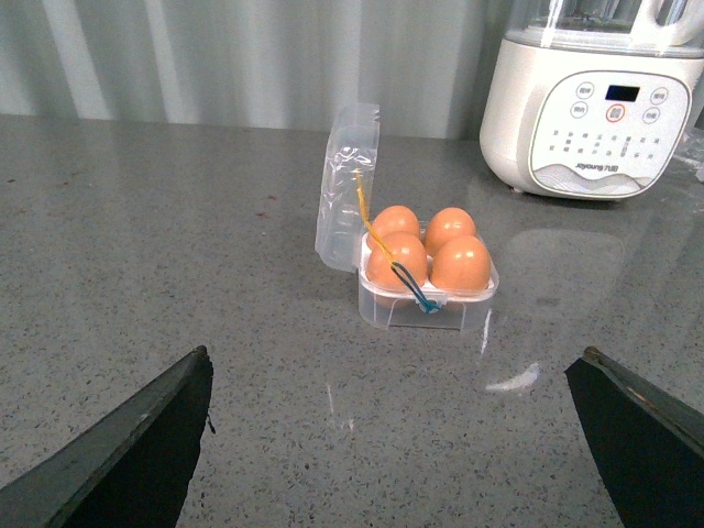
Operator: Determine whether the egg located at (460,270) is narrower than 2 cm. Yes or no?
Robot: no
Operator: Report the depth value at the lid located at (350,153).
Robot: The lid located at (350,153) sits about 26.0 cm away.
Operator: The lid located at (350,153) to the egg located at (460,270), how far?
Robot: Roughly 11.0 cm in a straight line.
